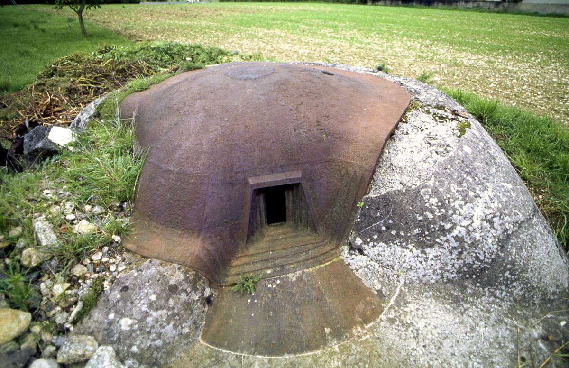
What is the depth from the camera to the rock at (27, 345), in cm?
142.1
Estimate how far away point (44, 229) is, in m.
1.779
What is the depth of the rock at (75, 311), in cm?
153.3
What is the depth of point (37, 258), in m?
1.682
